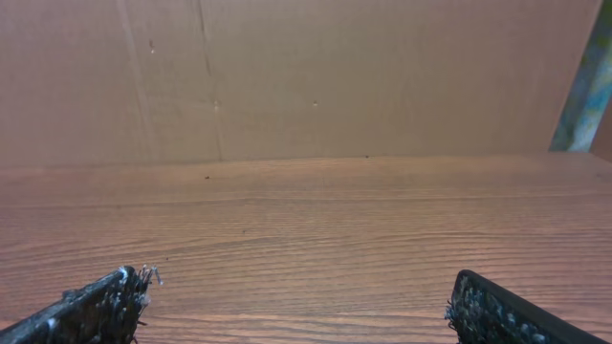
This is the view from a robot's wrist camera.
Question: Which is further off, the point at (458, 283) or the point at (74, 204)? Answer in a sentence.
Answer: Between the point at (458, 283) and the point at (74, 204), the more distant from the lens is the point at (74, 204).

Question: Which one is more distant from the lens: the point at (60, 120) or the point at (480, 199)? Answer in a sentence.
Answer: Between the point at (60, 120) and the point at (480, 199), the greater distance from the camera belongs to the point at (60, 120).

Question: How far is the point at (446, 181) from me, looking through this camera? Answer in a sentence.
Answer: The camera is separated from the point at (446, 181) by 53.0 cm.

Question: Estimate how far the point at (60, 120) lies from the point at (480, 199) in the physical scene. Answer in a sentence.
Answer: The real-world distance between the point at (480, 199) and the point at (60, 120) is approximately 78.8 cm.

